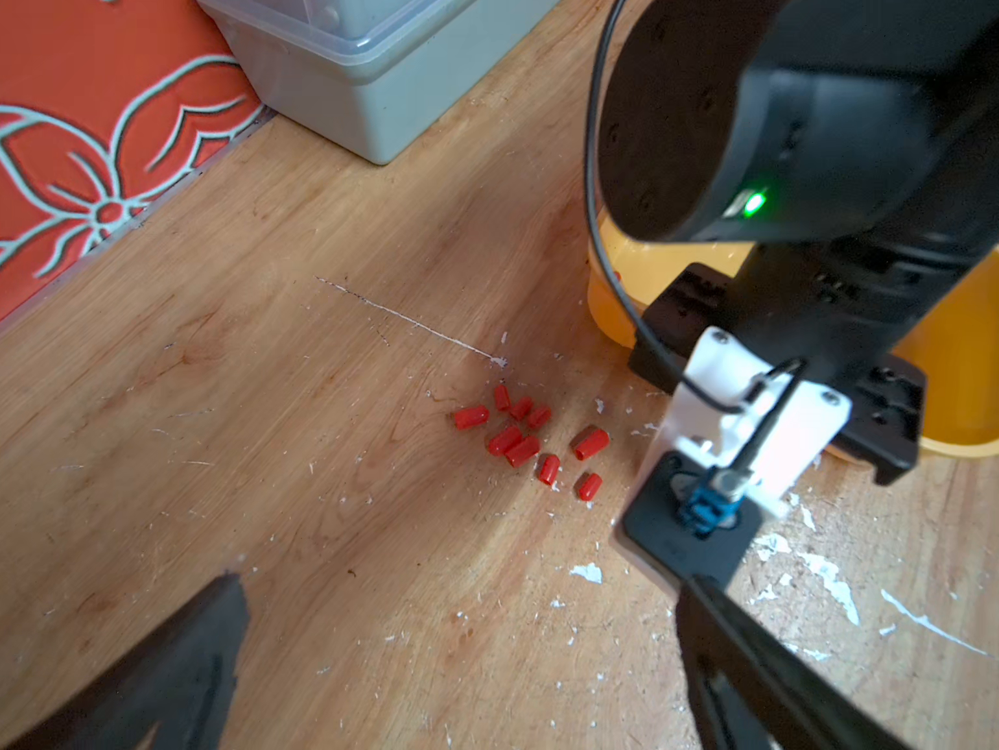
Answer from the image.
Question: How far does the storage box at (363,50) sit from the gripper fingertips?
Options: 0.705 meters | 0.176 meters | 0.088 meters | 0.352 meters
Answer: 0.352 meters

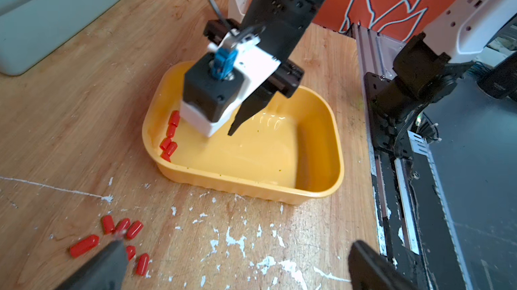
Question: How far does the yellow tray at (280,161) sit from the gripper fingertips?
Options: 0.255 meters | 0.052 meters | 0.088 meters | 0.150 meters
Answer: 0.255 meters

